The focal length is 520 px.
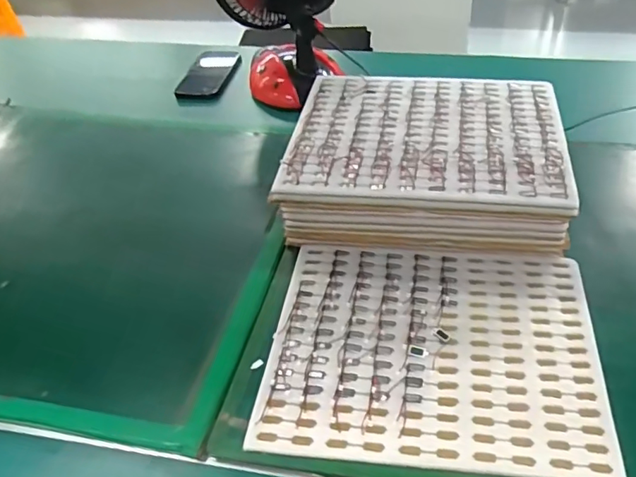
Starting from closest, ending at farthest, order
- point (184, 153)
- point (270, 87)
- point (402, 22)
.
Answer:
point (184, 153), point (270, 87), point (402, 22)

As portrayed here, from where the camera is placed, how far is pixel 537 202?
49.8 centimetres

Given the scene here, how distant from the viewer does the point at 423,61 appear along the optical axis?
1.371 meters

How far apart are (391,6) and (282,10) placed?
793 millimetres

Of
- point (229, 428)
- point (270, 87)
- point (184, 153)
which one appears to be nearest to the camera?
point (229, 428)

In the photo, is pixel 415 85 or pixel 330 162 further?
pixel 415 85

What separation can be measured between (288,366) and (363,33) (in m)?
1.040

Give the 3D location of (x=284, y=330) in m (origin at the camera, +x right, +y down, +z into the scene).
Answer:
(-0.033, 0.093, 0.542)

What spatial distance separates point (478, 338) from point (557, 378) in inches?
3.16

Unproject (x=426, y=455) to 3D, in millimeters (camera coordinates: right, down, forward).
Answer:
(92, 183, 438)

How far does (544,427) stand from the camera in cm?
43.9

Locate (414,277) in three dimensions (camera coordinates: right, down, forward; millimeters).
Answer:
(107, 43, 567)

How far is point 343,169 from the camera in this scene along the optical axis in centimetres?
55.9

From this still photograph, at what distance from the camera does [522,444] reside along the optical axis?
43.4cm

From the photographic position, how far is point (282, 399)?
0.493 metres

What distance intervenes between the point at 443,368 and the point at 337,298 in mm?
136

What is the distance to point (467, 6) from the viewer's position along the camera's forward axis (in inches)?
55.86

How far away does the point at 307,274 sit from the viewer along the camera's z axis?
23.28 inches

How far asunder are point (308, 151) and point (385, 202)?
0.108 meters

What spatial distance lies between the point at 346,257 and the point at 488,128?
22.4cm

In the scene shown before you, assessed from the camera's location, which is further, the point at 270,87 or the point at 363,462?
the point at 270,87

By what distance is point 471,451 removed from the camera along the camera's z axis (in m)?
0.436

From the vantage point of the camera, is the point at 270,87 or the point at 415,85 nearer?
the point at 415,85
